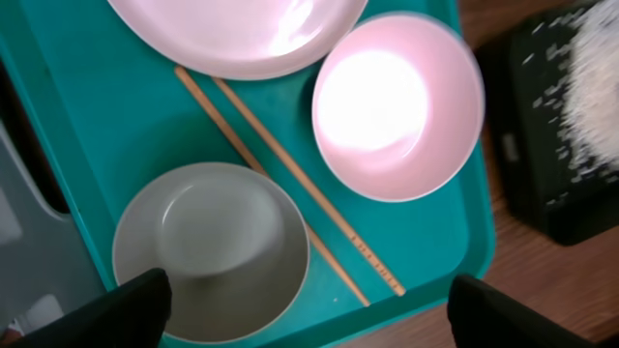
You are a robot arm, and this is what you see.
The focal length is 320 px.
Input: Sliding the wooden chopstick at 186,78 straight sideways out of the frame, which way is the longer trip, right or left?
Output: right
Input: To get the wooden chopstick at 186,78 more centred, should the arm rotate the camera a bit right?
Output: no
Input: Which half of the photo would you search to find the bowl at 211,226, left or right?
Output: left
Input: Which border of the frame, right or left, lies nearest the bowl at 211,226?
Output: left
